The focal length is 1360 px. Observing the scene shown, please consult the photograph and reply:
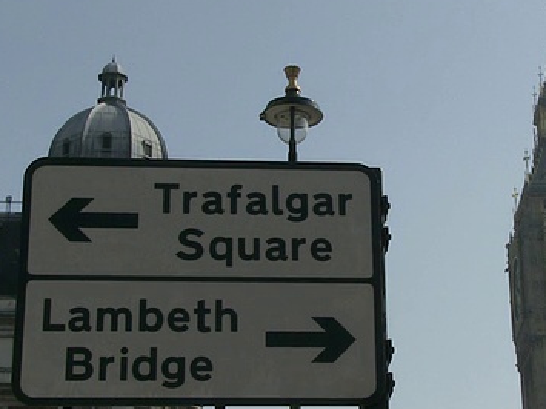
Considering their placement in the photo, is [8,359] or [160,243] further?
[8,359]

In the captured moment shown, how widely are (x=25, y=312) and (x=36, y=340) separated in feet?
0.54

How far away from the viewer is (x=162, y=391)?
7054 mm

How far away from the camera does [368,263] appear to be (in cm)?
734

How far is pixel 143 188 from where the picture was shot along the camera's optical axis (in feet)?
24.4

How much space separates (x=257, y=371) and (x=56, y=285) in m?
1.14

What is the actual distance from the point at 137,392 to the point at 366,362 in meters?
1.20

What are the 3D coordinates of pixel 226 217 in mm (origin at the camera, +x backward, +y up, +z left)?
(-7411, -71, 250)

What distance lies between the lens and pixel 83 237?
285 inches

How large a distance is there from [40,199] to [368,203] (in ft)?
5.80

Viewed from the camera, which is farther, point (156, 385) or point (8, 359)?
point (8, 359)

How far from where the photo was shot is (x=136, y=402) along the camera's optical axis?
7034mm

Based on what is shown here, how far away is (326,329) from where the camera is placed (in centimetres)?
720

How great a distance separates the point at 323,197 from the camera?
7.50 m

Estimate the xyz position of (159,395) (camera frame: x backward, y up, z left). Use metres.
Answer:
(-7.04, -0.98, 0.58)

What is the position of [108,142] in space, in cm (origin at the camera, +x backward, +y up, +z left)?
(-5612, 255, 671)

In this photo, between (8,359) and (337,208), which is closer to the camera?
(337,208)

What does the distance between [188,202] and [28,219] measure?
33.5 inches

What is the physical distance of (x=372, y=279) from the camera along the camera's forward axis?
7.31m

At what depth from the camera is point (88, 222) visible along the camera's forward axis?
728cm

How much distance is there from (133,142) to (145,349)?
4931cm
